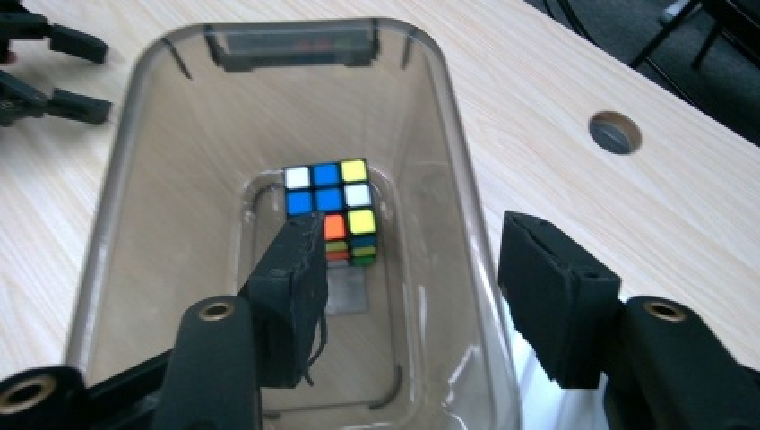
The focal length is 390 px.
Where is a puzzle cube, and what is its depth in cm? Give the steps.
Pixel: (328, 189)
Opposite edges: (324, 164), (337, 264)
Size in pixels = √((337 - 324)² + (264 - 164)²) = 101 px
Physical size ≈ 6.8 cm
Depth = focal length · physical size / size in pixels = 390 · 6.8 / 101 = 26.3 cm
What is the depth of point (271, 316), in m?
0.072
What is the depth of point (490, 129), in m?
0.354
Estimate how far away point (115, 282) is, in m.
0.164
